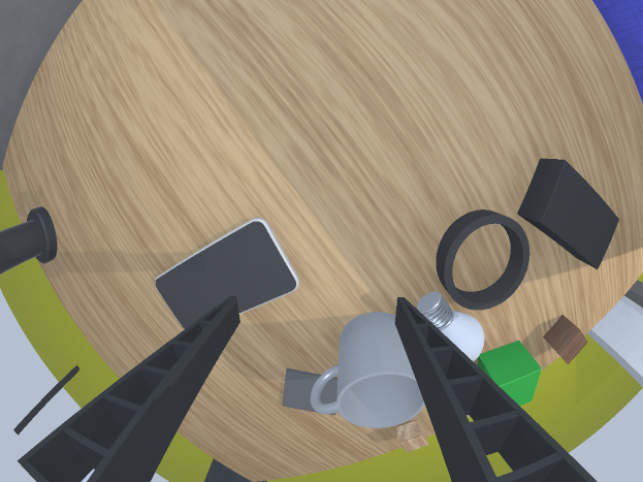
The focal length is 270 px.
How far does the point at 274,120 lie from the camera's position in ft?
0.70

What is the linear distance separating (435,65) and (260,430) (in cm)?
49.8

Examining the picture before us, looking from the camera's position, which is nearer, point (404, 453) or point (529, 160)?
point (529, 160)

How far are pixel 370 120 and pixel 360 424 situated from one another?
257 millimetres

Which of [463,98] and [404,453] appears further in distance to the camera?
[404,453]

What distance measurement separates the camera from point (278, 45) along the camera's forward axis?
0.19 metres

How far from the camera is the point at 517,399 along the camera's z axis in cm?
20.9

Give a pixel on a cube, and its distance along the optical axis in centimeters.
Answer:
(512,371), 21.4 centimeters

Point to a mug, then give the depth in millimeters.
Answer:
(364, 359), 192 millimeters

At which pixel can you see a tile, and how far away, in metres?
[302, 387], 0.287 metres

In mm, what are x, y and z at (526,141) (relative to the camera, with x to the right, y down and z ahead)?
(194, -96, 193)

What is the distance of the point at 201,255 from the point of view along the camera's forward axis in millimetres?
245

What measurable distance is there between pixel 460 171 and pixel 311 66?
15.8 cm

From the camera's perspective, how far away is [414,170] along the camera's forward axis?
21.4 cm

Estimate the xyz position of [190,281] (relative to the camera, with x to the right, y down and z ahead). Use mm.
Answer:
(-135, 41, 255)

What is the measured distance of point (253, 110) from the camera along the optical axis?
0.695 ft

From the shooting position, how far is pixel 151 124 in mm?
221

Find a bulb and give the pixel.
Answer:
(453, 324)

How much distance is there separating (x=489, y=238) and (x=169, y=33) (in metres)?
0.39

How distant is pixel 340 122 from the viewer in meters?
0.21

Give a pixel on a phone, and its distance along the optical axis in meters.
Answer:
(229, 271), 0.247 meters

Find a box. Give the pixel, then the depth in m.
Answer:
[569, 211], 0.169 m

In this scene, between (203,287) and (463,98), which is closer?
(463,98)
